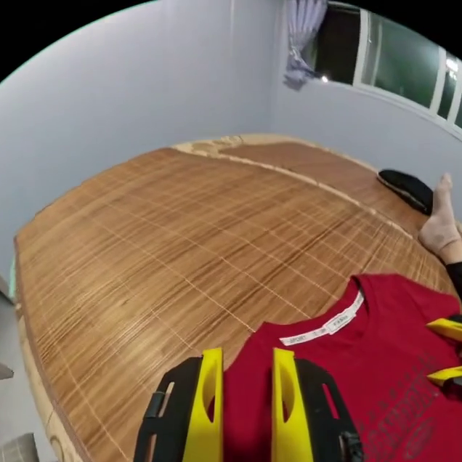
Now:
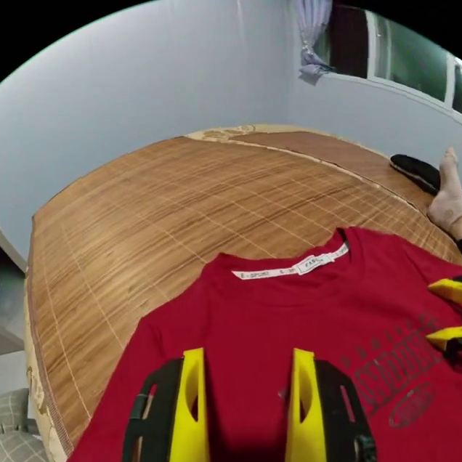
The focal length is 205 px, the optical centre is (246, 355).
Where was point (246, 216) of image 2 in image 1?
[264, 261]
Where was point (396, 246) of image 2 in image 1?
[398, 285]
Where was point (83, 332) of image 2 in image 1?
[116, 402]
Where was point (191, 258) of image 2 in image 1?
[222, 315]
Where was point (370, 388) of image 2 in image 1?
[389, 431]
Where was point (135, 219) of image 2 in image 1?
[142, 257]
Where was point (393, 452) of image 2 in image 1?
out of view
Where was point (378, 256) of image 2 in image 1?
[388, 302]
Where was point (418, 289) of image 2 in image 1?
[419, 328]
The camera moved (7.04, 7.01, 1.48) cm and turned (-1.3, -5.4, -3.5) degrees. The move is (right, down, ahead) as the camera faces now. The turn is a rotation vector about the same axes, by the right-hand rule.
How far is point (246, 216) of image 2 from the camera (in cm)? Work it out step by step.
Match in image 1: (264, 261)
Lens distortion: too large to triangulate
Depth ≈ 29.6 cm
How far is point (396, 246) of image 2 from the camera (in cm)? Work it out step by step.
Match in image 1: (398, 285)
Lens distortion: too large to triangulate
Depth ≈ 26.1 cm
